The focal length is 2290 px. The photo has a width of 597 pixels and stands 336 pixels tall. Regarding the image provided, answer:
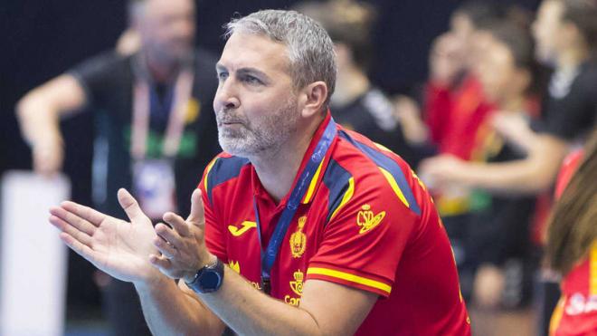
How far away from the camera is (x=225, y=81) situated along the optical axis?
6.09 meters

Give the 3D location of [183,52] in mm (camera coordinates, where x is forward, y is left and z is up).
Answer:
(10852, 546, 544)

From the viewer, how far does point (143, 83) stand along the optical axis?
10.8 m

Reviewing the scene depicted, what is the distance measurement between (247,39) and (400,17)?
11396 millimetres

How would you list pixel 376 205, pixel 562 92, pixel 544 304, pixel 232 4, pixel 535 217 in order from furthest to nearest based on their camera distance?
pixel 232 4 > pixel 535 217 > pixel 562 92 > pixel 544 304 > pixel 376 205

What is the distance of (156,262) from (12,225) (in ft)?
33.7

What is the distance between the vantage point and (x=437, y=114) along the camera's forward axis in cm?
1598

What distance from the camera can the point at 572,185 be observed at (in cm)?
641

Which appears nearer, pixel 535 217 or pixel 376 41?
pixel 535 217

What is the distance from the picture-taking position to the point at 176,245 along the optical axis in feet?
17.6

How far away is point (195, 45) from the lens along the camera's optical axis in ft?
54.6

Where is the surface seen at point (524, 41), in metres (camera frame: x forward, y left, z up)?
(12.34, -1.21, 0.68)

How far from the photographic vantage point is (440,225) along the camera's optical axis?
624 centimetres

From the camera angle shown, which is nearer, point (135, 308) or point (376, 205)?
point (376, 205)

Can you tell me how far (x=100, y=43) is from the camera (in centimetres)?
1675

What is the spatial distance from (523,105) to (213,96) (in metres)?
2.19

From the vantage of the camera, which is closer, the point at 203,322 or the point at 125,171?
the point at 203,322

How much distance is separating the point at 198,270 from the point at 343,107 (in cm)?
564

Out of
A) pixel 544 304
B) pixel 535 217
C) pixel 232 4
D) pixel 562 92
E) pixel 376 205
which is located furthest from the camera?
pixel 232 4

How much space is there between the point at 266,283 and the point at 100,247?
541 mm

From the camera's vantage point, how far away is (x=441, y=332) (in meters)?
6.22

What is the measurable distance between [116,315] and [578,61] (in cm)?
245

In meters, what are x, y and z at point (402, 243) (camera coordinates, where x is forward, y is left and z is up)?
(5.87, -0.27, -0.19)
